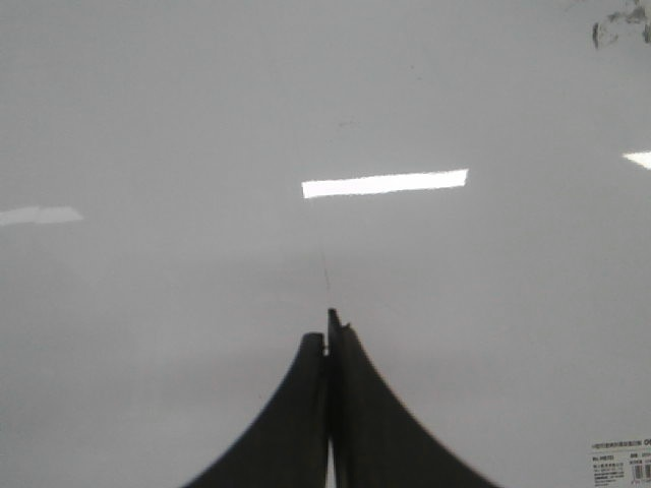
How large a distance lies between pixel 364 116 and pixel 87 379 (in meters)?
0.241

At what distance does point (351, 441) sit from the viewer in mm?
73

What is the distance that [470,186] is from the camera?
0.999ft

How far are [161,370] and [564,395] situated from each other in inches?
9.62

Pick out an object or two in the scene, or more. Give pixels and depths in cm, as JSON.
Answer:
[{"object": "printed label", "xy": [620, 460], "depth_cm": 29.0}]

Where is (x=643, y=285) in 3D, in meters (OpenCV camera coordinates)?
(0.187, 0.031, 0.294)

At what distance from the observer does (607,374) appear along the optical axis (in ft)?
0.967

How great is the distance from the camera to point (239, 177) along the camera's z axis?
1.030ft

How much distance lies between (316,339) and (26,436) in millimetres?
302

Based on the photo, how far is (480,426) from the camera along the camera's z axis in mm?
297

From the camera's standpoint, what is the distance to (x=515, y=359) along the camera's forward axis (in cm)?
30.0

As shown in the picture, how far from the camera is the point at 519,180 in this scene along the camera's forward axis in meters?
0.303

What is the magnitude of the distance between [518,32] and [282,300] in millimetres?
220

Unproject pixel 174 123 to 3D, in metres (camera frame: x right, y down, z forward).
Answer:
(-0.094, -0.069, 0.319)

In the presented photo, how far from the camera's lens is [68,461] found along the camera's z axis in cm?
31.7
